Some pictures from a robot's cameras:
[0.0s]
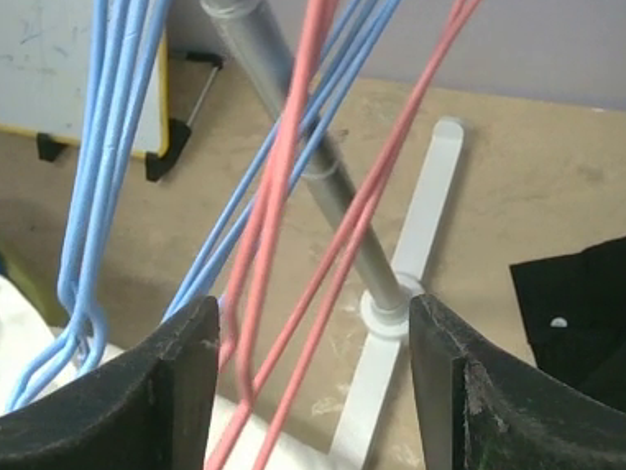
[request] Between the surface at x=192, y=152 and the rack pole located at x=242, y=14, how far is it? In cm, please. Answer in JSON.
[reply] {"result_cm": 47.0}
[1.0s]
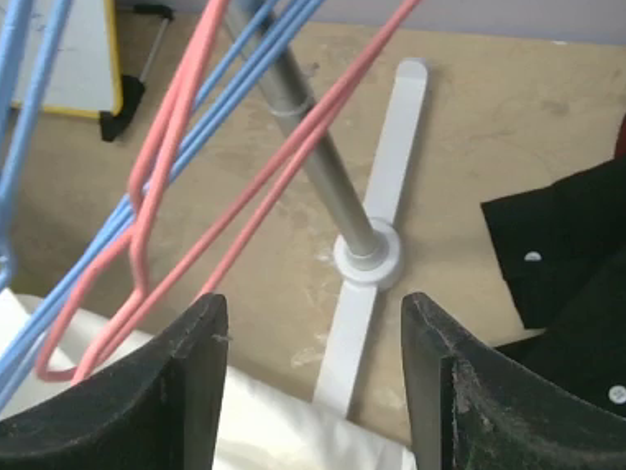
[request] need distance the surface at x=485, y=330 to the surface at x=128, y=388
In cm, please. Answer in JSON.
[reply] {"result_cm": 45.1}
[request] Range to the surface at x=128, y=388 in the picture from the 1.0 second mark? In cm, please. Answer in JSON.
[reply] {"result_cm": 9.0}
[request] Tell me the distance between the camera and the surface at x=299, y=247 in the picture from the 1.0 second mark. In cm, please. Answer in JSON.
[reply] {"result_cm": 57.0}
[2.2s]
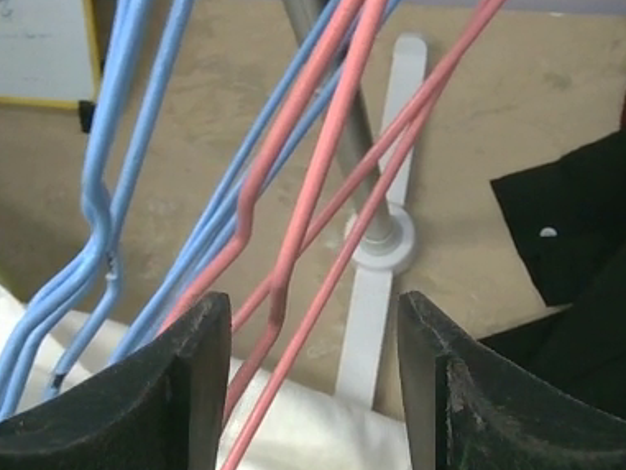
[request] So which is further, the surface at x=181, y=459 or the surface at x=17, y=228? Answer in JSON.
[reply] {"result": "surface at x=17, y=228"}
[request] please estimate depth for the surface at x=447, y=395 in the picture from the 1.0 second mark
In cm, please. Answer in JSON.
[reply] {"result_cm": 9.6}
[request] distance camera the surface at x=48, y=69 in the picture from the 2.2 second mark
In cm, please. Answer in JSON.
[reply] {"result_cm": 58.8}
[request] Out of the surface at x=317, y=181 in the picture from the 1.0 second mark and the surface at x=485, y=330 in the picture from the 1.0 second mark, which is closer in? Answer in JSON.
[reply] {"result": "surface at x=317, y=181 in the picture from the 1.0 second mark"}
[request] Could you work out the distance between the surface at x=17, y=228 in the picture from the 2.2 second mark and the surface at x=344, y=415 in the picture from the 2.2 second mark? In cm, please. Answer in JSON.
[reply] {"result_cm": 36.0}
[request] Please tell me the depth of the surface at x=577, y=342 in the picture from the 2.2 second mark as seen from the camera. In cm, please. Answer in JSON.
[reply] {"result_cm": 44.7}
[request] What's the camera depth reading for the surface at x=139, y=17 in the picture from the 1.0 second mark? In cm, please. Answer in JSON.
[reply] {"result_cm": 70.8}
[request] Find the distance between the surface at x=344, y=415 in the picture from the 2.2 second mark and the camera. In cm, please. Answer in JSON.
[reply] {"result_cm": 43.5}
